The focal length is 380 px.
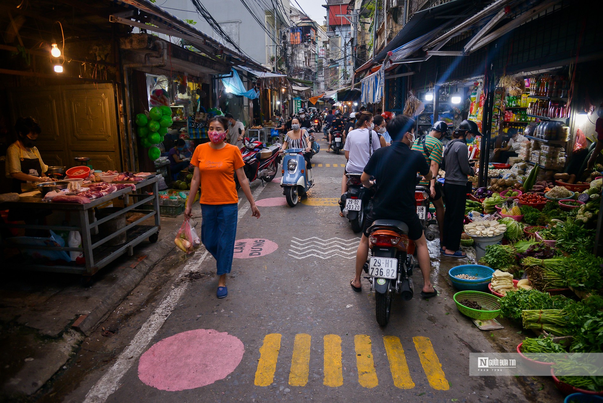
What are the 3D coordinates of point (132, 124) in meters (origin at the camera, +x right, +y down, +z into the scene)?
(-3.36, -1.53, 7.46)

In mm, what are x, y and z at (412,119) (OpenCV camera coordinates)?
(1293, -949, 4387)

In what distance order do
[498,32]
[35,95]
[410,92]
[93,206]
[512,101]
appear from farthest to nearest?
[410,92]
[512,101]
[35,95]
[498,32]
[93,206]

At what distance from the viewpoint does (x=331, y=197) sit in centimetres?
963

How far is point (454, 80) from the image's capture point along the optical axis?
1027cm

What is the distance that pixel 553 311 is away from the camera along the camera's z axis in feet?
11.8

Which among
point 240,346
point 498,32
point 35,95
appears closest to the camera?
point 240,346

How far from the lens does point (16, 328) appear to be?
371cm

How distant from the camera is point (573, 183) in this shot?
702 cm

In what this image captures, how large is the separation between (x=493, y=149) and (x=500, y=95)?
5.36 ft

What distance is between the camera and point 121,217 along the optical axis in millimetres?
5527

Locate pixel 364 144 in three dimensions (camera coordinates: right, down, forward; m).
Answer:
(1.16, -1.05, 6.91)

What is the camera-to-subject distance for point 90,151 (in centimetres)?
721

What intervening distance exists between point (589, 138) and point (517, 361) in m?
7.09

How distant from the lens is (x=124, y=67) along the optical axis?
7.05 m

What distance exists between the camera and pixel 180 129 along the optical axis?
38.3ft

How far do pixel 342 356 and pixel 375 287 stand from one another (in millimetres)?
720

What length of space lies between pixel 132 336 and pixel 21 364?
917 mm

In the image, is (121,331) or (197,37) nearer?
(121,331)

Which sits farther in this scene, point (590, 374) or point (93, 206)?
point (93, 206)

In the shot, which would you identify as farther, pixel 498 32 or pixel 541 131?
pixel 541 131

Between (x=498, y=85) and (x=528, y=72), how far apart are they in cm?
74

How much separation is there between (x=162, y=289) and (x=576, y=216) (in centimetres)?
564
